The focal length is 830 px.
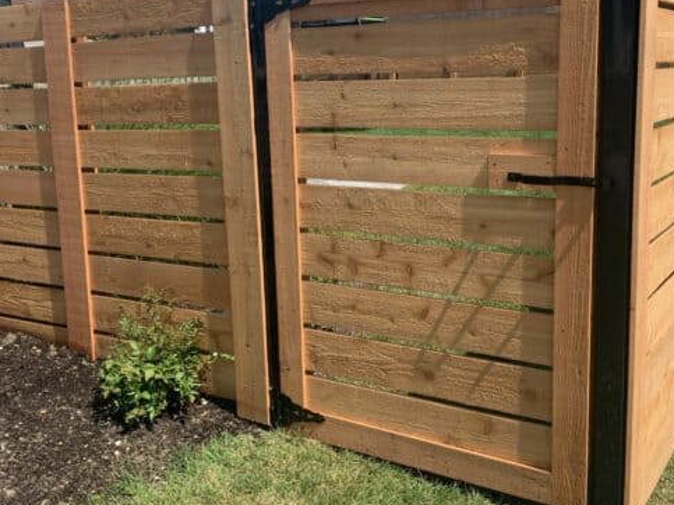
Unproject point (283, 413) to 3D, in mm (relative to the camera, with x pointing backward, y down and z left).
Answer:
(-3729, 714, 234)

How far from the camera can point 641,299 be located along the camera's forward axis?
2683 millimetres

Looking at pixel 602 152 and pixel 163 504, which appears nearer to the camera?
pixel 602 152

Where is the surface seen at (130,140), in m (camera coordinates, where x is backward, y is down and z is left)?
(-3.99, -0.54, 0.98)

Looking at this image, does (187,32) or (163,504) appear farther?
(187,32)

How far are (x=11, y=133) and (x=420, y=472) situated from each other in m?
2.82

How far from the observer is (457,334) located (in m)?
3.13

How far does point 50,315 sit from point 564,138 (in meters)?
3.08

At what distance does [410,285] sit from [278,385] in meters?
0.88

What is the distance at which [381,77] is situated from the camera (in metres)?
3.13

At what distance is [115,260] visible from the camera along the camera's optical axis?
4199 millimetres

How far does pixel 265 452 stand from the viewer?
11.8ft

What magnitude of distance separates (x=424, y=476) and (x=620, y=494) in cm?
81

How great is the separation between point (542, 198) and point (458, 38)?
637 millimetres

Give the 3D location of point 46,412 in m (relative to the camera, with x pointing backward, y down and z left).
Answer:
(-3.89, 0.73, 1.33)

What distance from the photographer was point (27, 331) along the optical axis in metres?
4.75

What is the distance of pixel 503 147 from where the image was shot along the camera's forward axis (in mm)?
2854

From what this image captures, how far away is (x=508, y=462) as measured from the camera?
10.2ft

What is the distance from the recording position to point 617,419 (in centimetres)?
278

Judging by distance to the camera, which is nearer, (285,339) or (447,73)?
(447,73)

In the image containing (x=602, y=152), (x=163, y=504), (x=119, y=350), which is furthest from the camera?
(x=119, y=350)

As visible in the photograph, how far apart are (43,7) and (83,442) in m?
2.11

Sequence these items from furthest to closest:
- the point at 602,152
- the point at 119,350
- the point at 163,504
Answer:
the point at 119,350, the point at 163,504, the point at 602,152
